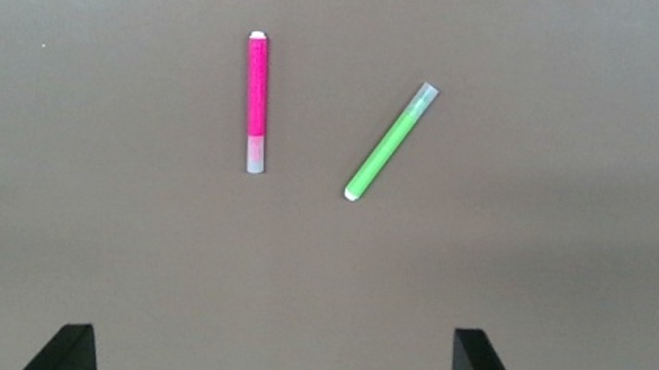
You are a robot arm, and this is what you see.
### Point to a magenta pen.
(x=259, y=102)

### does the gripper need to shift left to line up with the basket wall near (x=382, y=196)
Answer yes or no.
I can't tell, because I don't see any basket wall.

